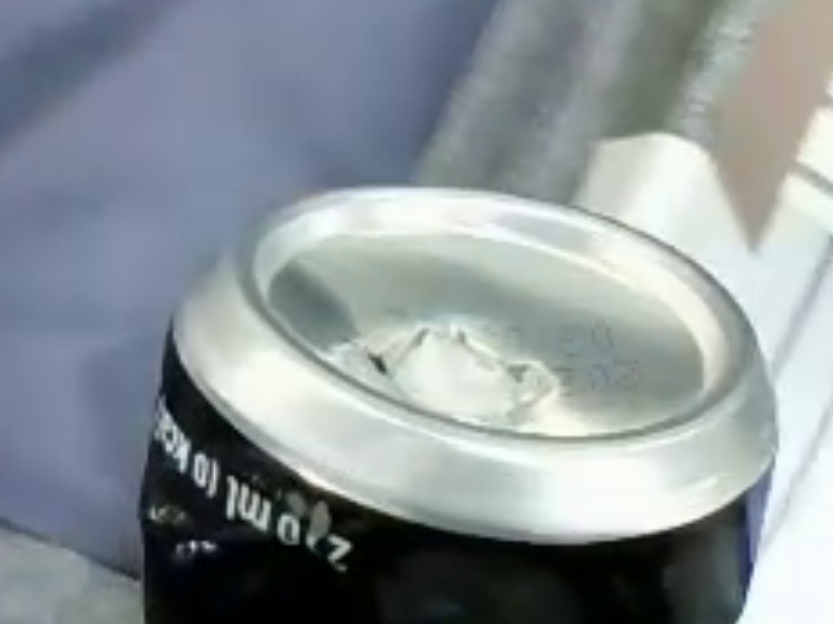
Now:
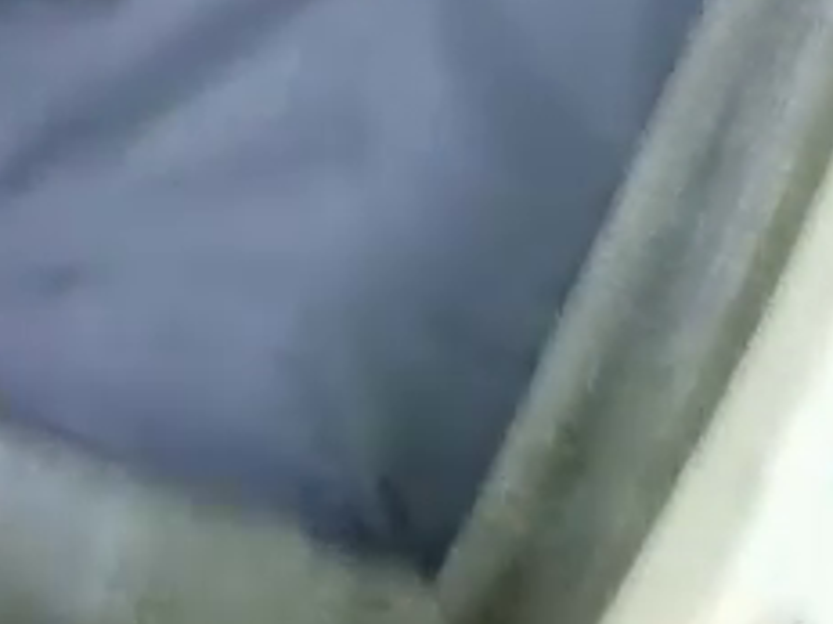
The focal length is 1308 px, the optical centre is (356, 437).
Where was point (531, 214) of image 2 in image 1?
hidden
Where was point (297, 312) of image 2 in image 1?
[93, 345]
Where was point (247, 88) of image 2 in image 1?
[52, 137]
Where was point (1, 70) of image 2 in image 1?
out of view
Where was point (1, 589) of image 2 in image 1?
out of view
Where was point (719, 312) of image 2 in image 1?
hidden
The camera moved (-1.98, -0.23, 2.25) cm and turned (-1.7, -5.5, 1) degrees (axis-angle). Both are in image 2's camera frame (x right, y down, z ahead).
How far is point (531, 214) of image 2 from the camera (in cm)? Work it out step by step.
Same point in image 1: hidden, so can't triangulate
Depth ≈ 27.7 cm
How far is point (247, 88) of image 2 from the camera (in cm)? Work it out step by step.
Same point in image 1: (52, 137)
Lens distortion: too large to triangulate
Depth ≈ 27.3 cm
